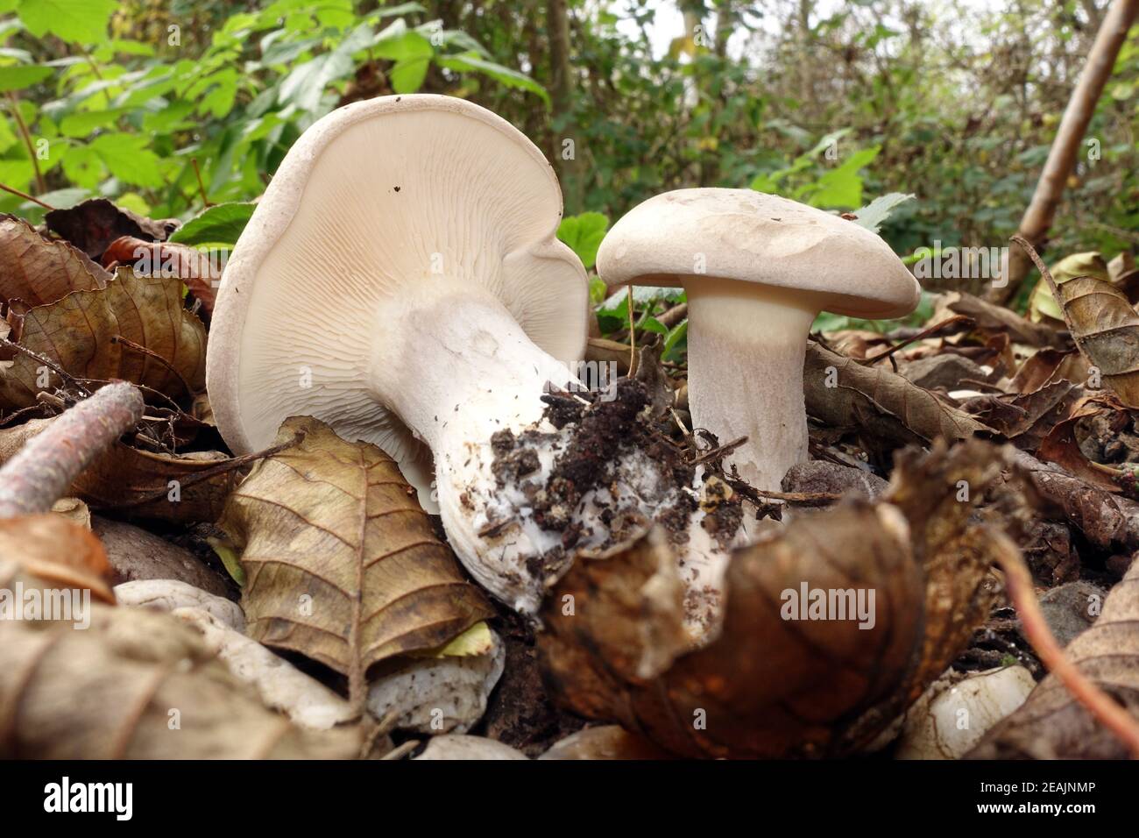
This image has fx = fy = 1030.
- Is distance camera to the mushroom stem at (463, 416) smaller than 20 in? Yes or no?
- Yes
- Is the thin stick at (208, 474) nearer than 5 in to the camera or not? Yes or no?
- No
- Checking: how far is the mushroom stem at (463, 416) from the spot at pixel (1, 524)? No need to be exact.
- Approximately 5 in
